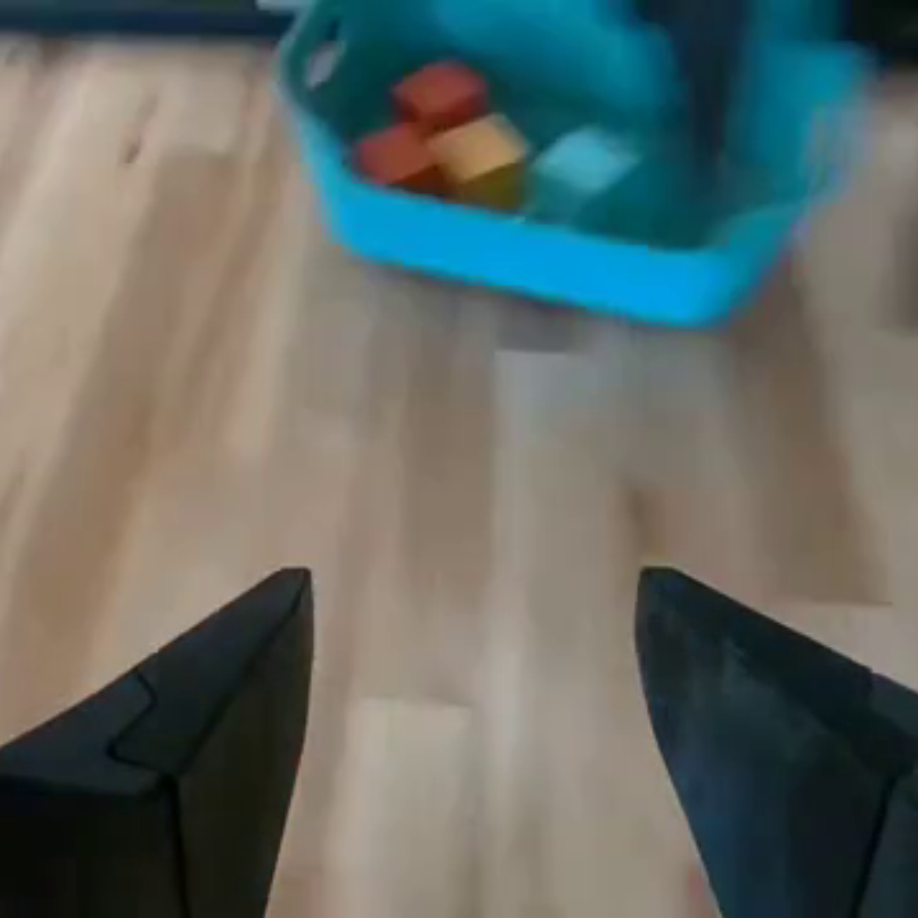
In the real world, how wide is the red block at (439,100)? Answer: 3.9cm.
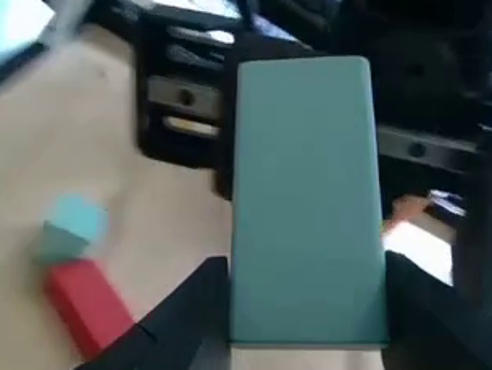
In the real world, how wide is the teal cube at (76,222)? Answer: 2.7cm.
